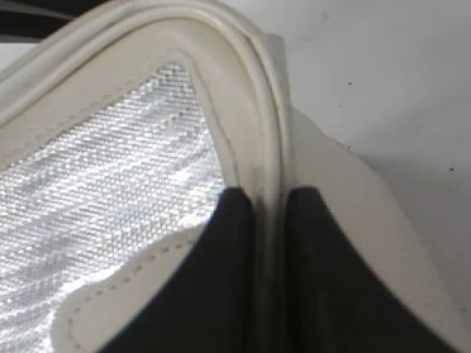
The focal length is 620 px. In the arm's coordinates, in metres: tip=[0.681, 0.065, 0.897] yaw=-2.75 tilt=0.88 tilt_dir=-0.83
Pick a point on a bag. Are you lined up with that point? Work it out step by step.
Bag: at (62, 199)
Where the gripper would land if lowered vertically: (394, 295)
Error right in the picture ≈ -0.052 m
Error up in the picture ≈ 0.015 m
Picture right, in the arm's axes = (cos(yaw), sin(yaw)) = (cos(-2.75), sin(-2.75)) = (-0.924, -0.382)
Picture up, in the arm's axes = (-sin(yaw), cos(yaw)) = (0.382, -0.924)
Move = error right · picture right + error up · picture up = -0.052 · (-0.924, -0.382) + 0.015 · (0.382, -0.924) = (0.054, 0.006) m
Goal = tip + move = (0.681, 0.065) + (0.054, 0.006) = (0.735, 0.071) m
Length of the move = √(0.054² + 0.006²) = 0.054 m
Lined up (within 0.02 m)? 0.054 ≥ 0.02, so no
